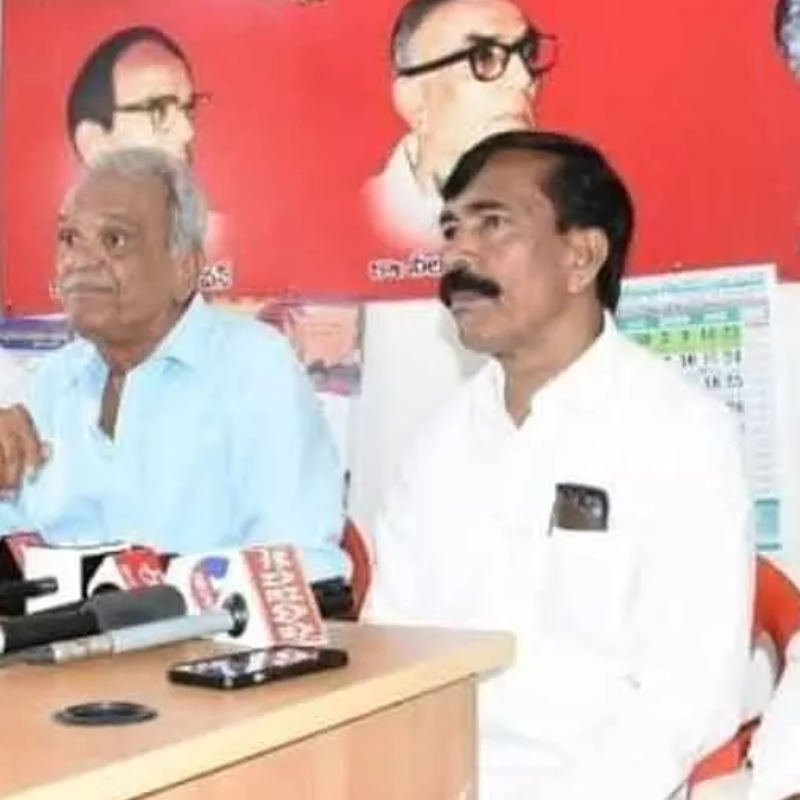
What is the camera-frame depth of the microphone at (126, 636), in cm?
167.8
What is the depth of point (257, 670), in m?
1.56
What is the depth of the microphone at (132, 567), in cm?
181.9
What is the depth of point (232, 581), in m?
1.70
